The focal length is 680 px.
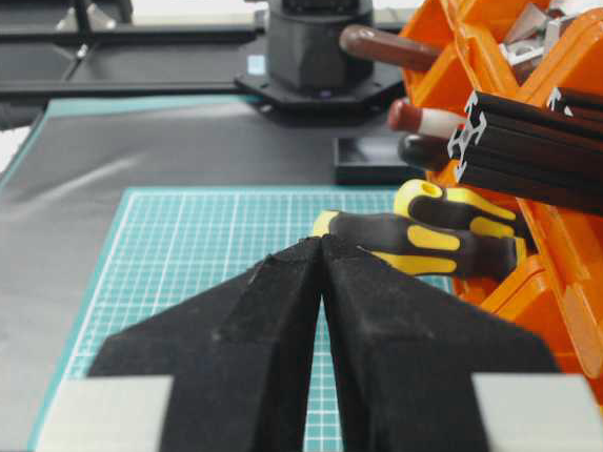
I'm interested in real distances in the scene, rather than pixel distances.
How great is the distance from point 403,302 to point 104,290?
1.430ft

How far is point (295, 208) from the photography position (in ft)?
1.869

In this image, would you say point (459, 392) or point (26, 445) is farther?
point (26, 445)

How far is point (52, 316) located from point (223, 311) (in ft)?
1.408

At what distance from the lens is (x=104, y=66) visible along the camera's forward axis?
80.7 centimetres

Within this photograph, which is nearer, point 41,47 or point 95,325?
point 95,325

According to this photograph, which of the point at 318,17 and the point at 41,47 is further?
the point at 41,47

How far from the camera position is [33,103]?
29.50 inches

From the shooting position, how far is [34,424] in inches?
16.30

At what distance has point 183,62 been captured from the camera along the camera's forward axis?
31.85 inches

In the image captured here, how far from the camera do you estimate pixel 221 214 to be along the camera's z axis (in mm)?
564

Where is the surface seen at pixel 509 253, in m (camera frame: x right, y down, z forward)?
(0.092, 0.012, 0.301)

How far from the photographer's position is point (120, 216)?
56.8cm

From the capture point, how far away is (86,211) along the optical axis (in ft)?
1.885

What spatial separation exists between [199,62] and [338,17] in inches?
9.37

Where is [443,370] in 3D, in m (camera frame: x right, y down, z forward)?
(0.015, 0.015, 0.072)

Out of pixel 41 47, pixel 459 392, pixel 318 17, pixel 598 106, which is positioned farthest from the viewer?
pixel 41 47

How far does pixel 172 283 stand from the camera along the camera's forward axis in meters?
0.505

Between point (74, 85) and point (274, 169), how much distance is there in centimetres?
27.8

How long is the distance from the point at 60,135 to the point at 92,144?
4.2cm

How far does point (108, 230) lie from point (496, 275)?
0.350 metres

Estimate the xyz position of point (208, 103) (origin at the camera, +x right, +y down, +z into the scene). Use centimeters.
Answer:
(-9.7, -12.8, 71.6)

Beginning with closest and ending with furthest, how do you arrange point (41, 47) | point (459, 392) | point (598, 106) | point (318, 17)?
point (459, 392) < point (598, 106) < point (318, 17) < point (41, 47)
